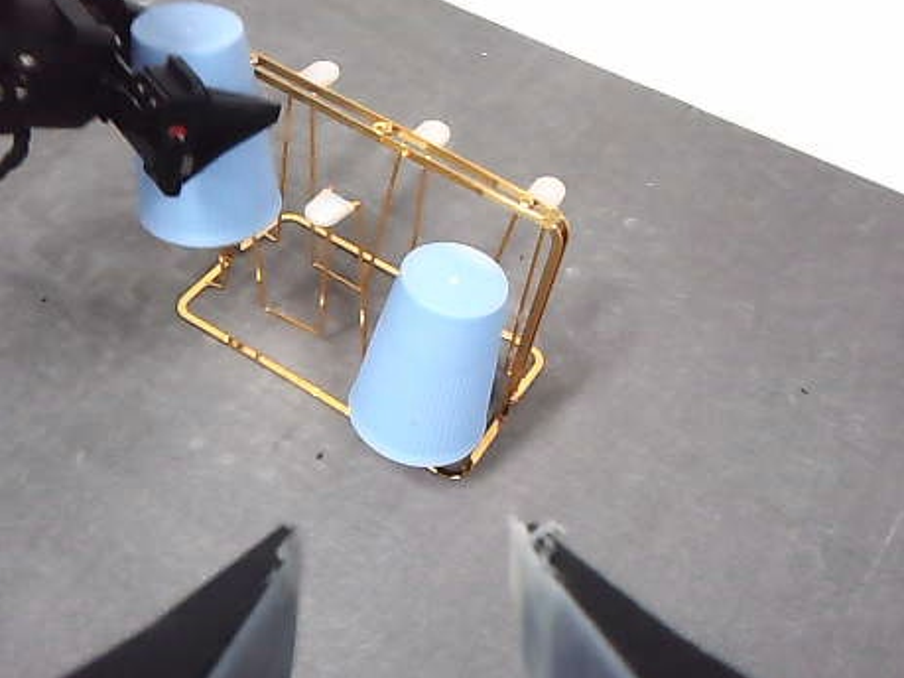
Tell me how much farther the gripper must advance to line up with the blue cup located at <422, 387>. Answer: 30.5 cm
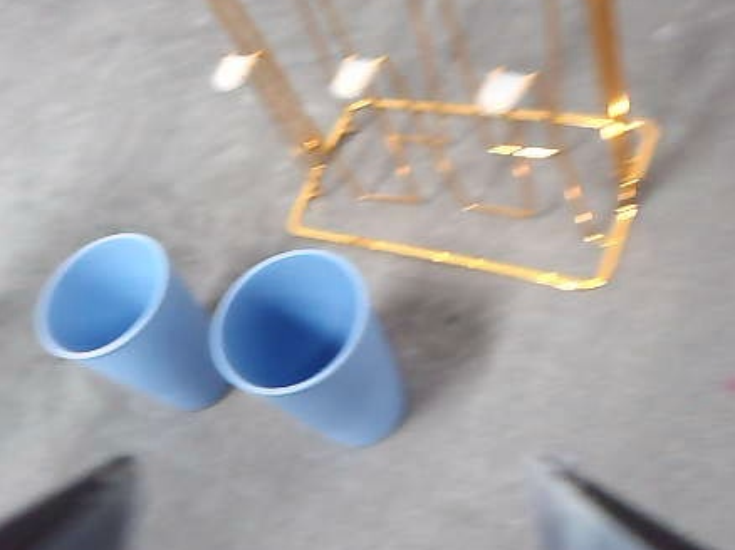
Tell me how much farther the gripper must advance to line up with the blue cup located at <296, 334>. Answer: 29.6 cm
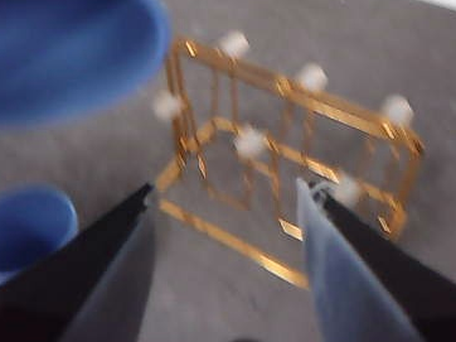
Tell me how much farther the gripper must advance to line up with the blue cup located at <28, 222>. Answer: 29.0 cm
